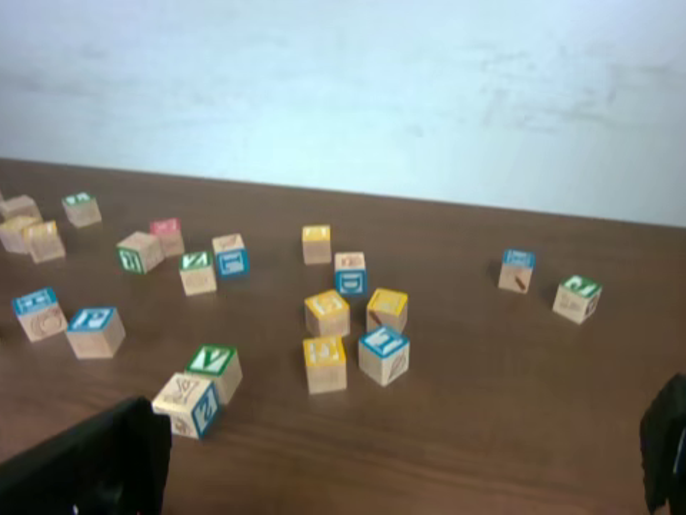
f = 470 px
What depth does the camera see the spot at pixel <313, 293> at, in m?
0.479
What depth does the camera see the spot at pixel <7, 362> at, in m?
0.413
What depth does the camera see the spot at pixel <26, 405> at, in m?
0.373
